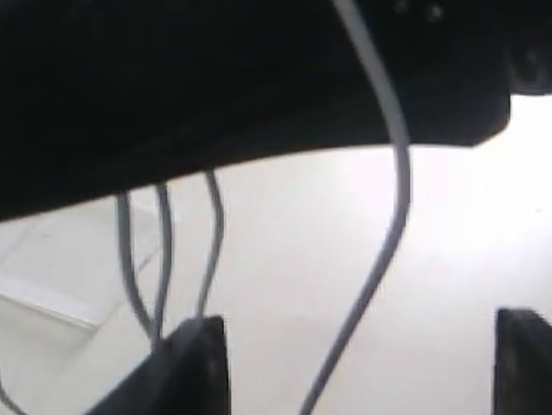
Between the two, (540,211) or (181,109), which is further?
(540,211)

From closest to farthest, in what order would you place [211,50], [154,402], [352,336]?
1. [154,402]
2. [211,50]
3. [352,336]

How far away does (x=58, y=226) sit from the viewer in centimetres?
56.5

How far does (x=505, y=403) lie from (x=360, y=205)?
48.6 cm

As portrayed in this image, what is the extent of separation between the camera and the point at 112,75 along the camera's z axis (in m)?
0.113

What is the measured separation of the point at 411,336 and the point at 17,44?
431 mm

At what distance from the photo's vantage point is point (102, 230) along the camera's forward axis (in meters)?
0.563

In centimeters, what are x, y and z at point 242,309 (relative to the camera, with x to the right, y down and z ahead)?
(-2.3, 7.1, 51.8)

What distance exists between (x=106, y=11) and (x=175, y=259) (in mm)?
447

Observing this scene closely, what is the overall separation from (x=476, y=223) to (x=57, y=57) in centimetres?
51.3

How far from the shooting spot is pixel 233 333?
504 millimetres

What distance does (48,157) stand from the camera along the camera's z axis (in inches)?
4.71

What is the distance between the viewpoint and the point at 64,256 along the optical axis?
21.48 inches

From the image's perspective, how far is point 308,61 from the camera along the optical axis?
11.3 cm

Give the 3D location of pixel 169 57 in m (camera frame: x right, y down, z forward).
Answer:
(-0.016, -0.023, 0.112)

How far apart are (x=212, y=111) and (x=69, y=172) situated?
25 mm

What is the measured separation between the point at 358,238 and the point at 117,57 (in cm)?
46.8

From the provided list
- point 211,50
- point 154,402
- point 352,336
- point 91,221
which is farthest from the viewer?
point 91,221

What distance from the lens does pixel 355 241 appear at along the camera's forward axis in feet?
1.859

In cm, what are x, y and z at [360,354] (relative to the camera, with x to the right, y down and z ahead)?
(5.7, 9.8, 49.5)

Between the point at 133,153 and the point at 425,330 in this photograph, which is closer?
the point at 133,153

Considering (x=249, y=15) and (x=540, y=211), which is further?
(x=540, y=211)

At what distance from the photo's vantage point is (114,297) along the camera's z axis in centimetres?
52.0
